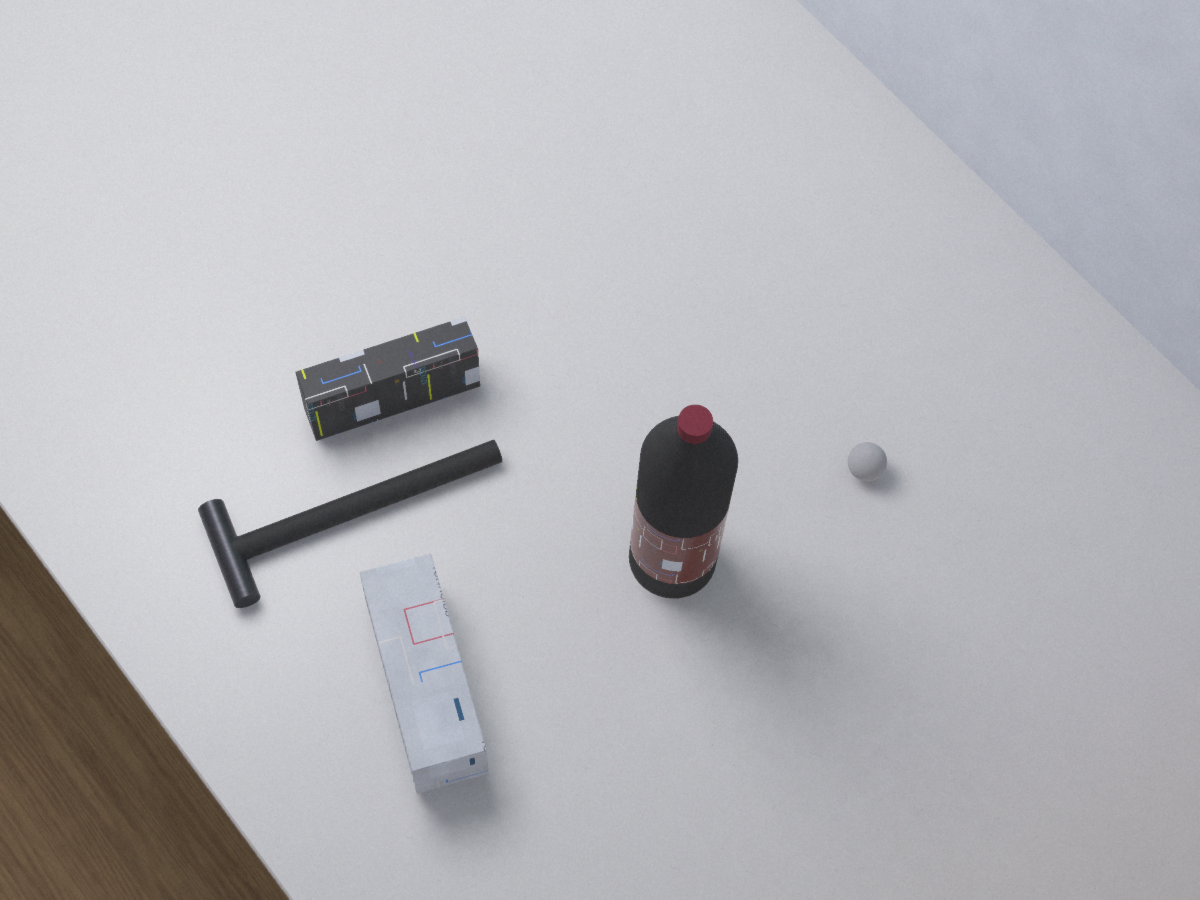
Query: Range to the box at (389,378) (m)?
Result: 1.93 metres
Query: Let me know the depth of the ball at (867,461). (in m)
Result: 1.95 metres
Query: What's the range from the camera to pixel (5,13) (m)?
Result: 2.20 metres
